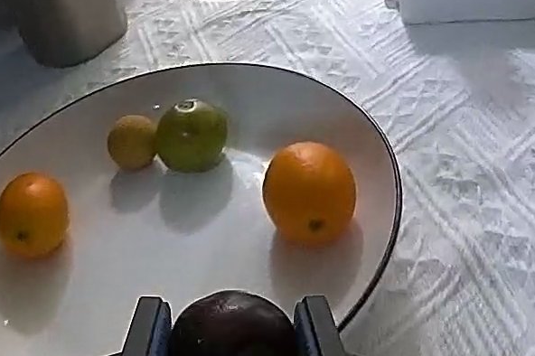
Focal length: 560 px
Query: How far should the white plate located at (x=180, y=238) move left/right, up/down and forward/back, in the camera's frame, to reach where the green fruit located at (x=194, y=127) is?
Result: 0.2 inches right, 1.7 inches up, 0.4 inches forward
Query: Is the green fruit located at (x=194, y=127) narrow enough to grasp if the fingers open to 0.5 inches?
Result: no
